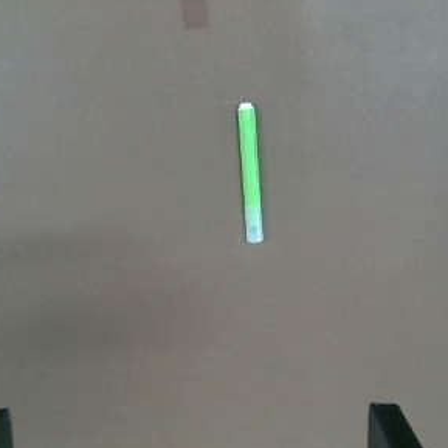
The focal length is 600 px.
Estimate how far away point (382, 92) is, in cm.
56.5
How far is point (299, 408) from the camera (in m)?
0.60
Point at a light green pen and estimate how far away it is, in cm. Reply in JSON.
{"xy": [245, 112], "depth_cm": 56.2}
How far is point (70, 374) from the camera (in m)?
0.60
